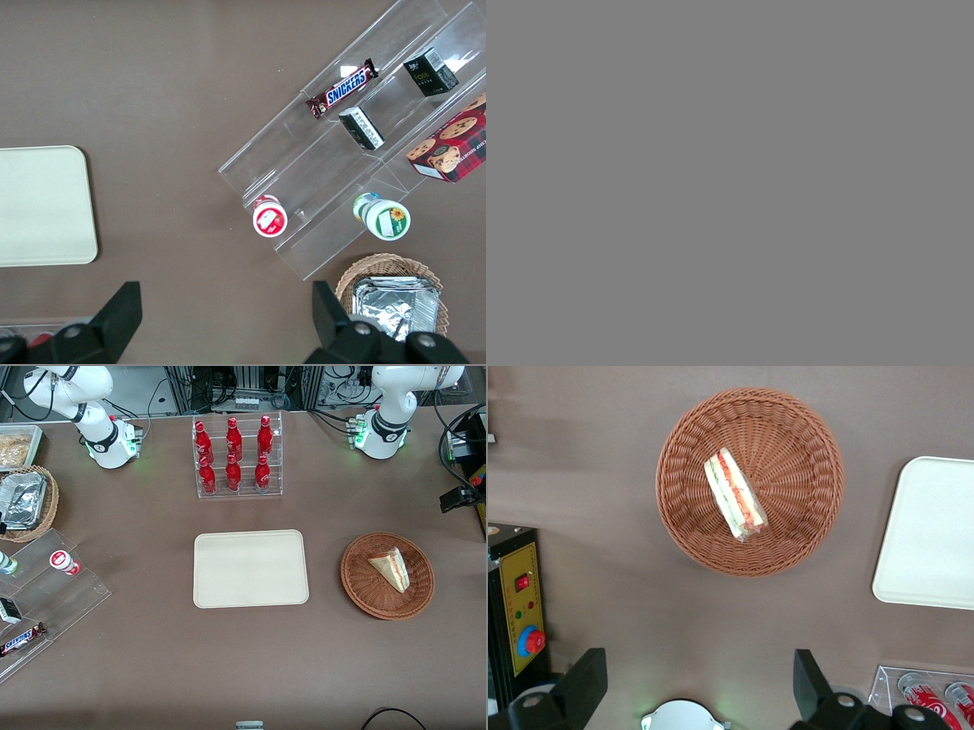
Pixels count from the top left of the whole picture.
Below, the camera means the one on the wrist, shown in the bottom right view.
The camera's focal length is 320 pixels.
Input: Say how far the spot at (625, 720) is from the black control box at (523, 621). Reply in plain English.
Output: The vector from the spot at (625, 720) to the black control box at (523, 621) has a length of 33.7 cm.
Input: Give the depth of the spot at (744, 519) relative to the camera. Reply in plain English.
Output: By my estimate, the spot at (744, 519) is 44.8 cm from the camera.
Input: what depth is the black control box at (523, 621) at
Reply in plain English.
Output: The depth at the black control box at (523, 621) is 57.6 cm.
Input: distance from camera to the spot at (641, 487)? Reply in plain English.
Output: The z-distance from the camera to the spot at (641, 487) is 56.0 cm.
Input: Out of the spot at (503, 392) and the spot at (625, 720), which is closer in? Reply in plain English.
Output: Between the spot at (625, 720) and the spot at (503, 392), the nearer to the camera turns out to be the spot at (503, 392).
Input: So is the spot at (503, 469) further from the camera than 100 cm, would you say?
Output: no
